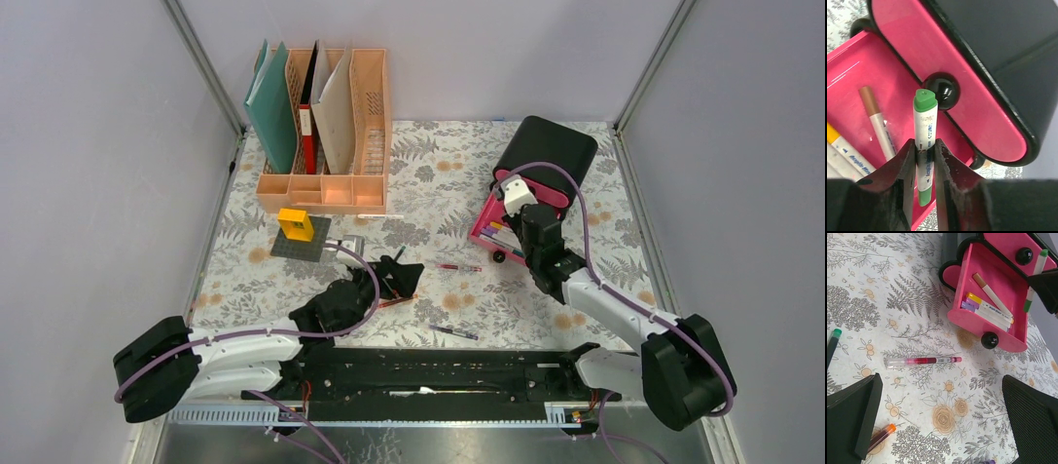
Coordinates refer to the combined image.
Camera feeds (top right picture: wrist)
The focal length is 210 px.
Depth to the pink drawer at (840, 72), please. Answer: About 19.9 centimetres from the camera.
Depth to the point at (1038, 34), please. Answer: About 21.0 centimetres from the camera.
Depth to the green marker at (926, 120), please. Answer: About 11.1 centimetres from the camera.
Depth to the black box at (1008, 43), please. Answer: About 17.3 centimetres from the camera.
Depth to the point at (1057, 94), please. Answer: About 20.9 centimetres from the camera.
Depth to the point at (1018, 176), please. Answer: About 42.8 centimetres from the camera.
